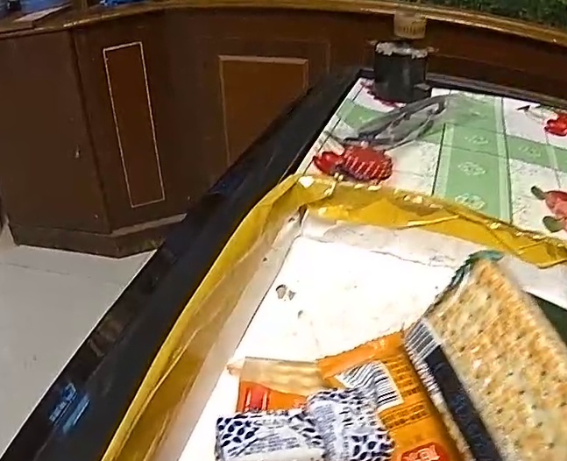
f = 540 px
Comparing how far pixel x=269, y=176 and pixel x=178, y=153 are from the camera, the farther is pixel x=178, y=153.
Comparing how far pixel x=389, y=10 and pixel x=407, y=60 are from the camera, the farther is pixel x=389, y=10.
Comparing how far pixel x=506, y=174 and pixel x=506, y=261 are from the camera, the farther is pixel x=506, y=174.
